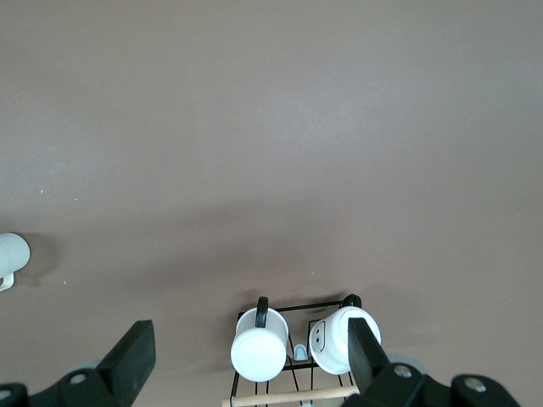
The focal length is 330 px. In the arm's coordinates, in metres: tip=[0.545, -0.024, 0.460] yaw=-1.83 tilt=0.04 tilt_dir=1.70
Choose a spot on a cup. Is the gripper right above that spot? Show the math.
Cup: at (259, 347)
Going straight down, the gripper lands at: (274, 204)
Gap right in the image ≈ -0.023 m
Gap up in the image ≈ -0.202 m
Image right, in the arm's axes = (cos(yaw), sin(yaw)) = (cos(-1.83), sin(-1.83)) = (-0.256, -0.967)
Image up, in the arm's axes = (-sin(yaw), cos(yaw)) = (0.967, -0.256)
Move = gap right × image right + gap up × image up = -0.023 × (-0.256, -0.967) + (-0.202) × (0.967, -0.256) = (-0.189, 0.074) m
New position = tip + move = (0.545, -0.024) + (-0.189, 0.074) = (0.356, 0.050) m
Length of the move = √((-0.189)² + 0.074²) = 0.203 m
Lined up (within 0.02 m)? 0.203 ≥ 0.02, so no
